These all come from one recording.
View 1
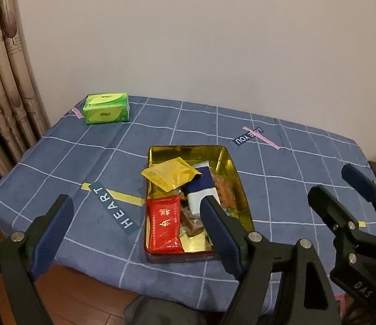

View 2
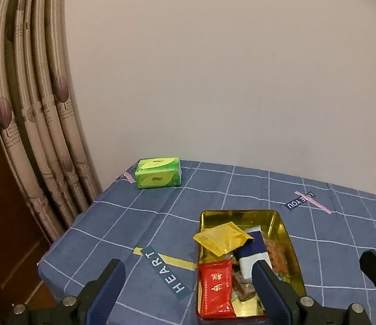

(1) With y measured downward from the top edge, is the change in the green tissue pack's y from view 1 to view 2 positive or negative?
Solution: Positive.
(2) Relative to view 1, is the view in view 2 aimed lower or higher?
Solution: Higher.
